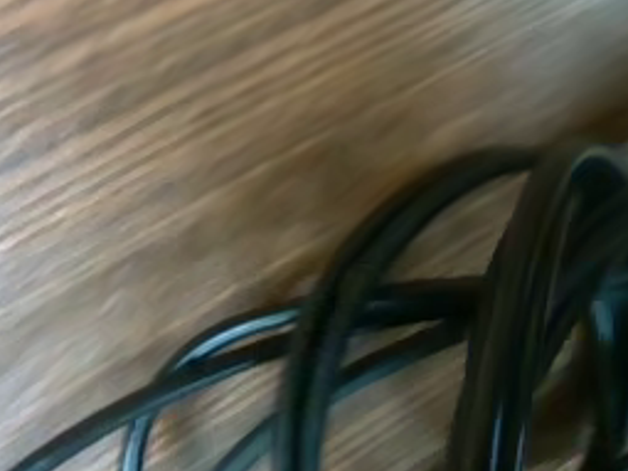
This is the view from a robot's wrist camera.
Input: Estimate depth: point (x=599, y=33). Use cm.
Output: Around 14 cm.
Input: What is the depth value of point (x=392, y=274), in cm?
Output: Around 14 cm.
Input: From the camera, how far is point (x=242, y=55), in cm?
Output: Around 12 cm.
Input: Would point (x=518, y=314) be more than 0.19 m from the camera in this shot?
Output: No.
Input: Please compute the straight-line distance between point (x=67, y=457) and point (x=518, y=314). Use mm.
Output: Around 75 mm.
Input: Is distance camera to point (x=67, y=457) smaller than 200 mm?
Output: Yes.
